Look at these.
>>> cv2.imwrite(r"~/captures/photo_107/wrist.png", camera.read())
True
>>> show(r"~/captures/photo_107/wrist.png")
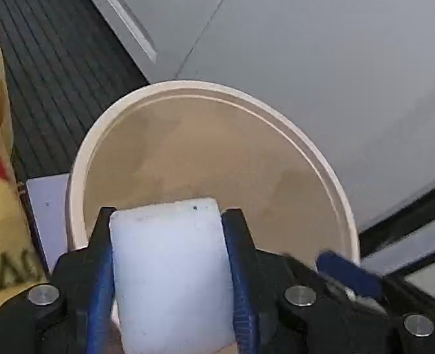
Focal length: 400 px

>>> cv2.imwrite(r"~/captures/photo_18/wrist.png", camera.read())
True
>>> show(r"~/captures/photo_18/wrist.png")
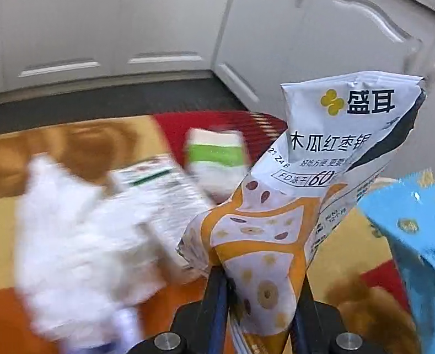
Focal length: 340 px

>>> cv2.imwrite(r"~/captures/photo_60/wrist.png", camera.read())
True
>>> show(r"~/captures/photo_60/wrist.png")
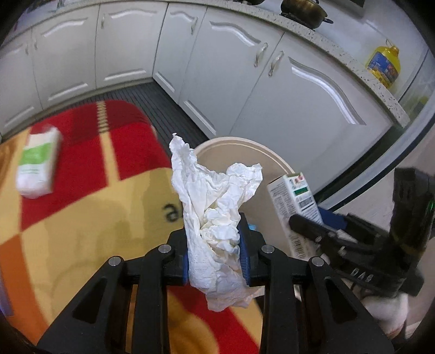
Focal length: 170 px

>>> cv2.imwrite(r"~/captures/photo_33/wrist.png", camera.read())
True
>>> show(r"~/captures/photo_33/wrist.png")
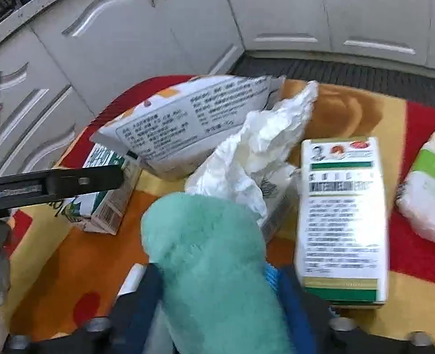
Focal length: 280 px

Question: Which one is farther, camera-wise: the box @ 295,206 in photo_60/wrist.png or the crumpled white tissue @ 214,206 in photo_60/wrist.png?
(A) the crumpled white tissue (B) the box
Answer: B

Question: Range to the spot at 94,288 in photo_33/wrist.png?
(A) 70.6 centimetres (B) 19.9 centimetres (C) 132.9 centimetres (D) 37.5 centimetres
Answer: B

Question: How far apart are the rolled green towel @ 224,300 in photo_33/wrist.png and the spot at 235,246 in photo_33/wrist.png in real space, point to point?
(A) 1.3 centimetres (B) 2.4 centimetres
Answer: B

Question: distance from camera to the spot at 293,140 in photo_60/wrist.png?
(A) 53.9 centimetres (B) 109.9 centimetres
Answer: A

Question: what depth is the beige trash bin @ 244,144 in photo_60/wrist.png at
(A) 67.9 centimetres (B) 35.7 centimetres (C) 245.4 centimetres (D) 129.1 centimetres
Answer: B

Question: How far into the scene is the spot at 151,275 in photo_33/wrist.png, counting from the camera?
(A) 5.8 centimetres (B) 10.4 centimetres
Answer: B

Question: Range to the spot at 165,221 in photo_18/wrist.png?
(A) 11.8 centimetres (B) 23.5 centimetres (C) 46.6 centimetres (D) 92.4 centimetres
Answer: B

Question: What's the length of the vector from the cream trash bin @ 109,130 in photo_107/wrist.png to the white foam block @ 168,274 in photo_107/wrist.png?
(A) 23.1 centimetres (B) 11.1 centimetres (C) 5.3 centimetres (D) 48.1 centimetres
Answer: A

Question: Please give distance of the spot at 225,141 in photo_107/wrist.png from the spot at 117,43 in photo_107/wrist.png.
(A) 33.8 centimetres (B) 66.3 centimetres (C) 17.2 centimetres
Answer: B

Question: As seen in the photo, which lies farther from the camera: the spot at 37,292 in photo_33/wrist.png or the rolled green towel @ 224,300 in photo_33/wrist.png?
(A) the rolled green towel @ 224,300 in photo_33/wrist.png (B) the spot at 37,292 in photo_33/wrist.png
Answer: B

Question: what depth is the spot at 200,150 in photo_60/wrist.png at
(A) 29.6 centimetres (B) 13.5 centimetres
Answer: A

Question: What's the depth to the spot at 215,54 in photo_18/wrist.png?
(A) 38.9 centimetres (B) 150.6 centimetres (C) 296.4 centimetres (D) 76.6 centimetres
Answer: B

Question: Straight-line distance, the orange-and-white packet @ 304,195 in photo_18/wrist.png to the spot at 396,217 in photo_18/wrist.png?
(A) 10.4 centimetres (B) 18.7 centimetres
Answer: A

